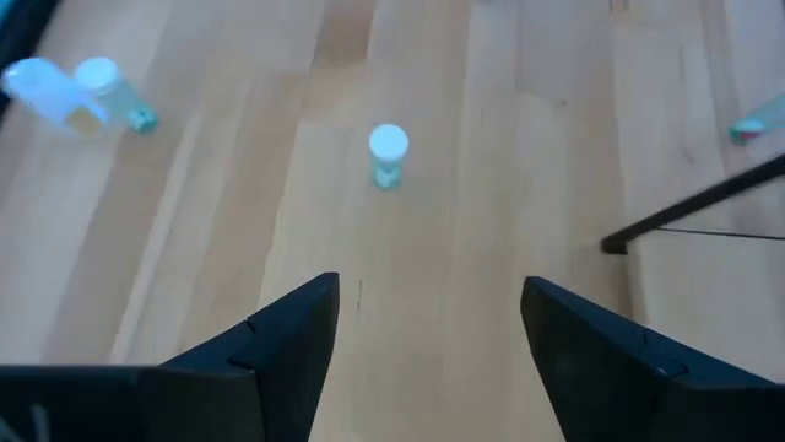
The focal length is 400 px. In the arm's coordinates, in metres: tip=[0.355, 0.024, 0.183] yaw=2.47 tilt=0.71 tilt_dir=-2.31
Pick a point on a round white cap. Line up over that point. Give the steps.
Round white cap: pixel (388, 140)
Where the gripper would land: (397, 343)
Offset right in the picture ≈ -0.009 m
Offset up in the picture ≈ 0.128 m
Picture right, in the arm's axes = (cos(yaw), sin(yaw)) = (cos(2.47), sin(2.47)) = (-0.783, 0.622)
Picture up, in the arm's axes = (-sin(yaw), cos(yaw)) = (-0.622, -0.783)
Move = offset right · picture right + offset up · picture up = -0.009 · (-0.783, 0.622) + 0.128 · (-0.622, -0.783) = (-0.073, -0.106) m
New position = tip + move = (0.355, 0.024) + (-0.073, -0.106) = (0.282, -0.082) m
Distance to move = √((-0.073)² + (-0.106)²) = 0.129 m
Lined up before moving (within 0.02 m)? 0.129 ≥ 0.02, so no
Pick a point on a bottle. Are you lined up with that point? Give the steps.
Bottle: pixel (96, 73)
Where the gripper would land: (397, 343)
Offset right in the picture ≈ -0.215 m
Offset up in the picture ≈ 0.178 m
Picture right, in the arm's axes = (cos(yaw), sin(yaw)) = (cos(2.47), sin(2.47)) = (-0.783, 0.622)
Picture up, in the arm's axes = (-sin(yaw), cos(yaw)) = (-0.622, -0.783)
Move = offset right · picture right + offset up · picture up = -0.215 · (-0.783, 0.622) + 0.178 · (-0.622, -0.783) = (0.058, -0.273) m
New position = tip + move = (0.355, 0.024) + (0.058, -0.273) = (0.413, -0.249) m
Distance to move = √(0.058² + (-0.273)²) = 0.279 m
Lined up (within 0.02 m)? 0.279 ≥ 0.02, so no
